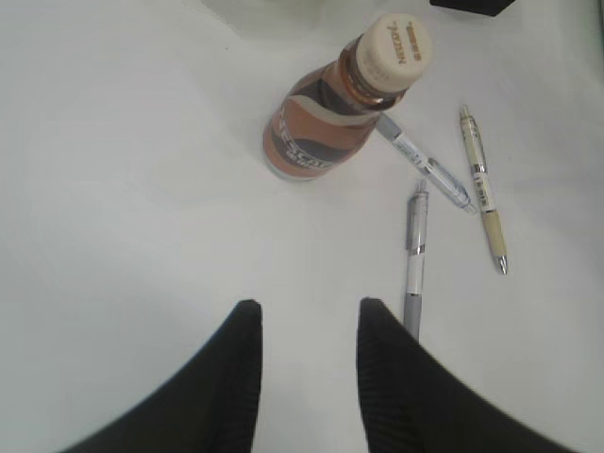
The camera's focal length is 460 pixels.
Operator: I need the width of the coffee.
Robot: 4.7 cm
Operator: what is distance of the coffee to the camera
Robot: 25.6 cm
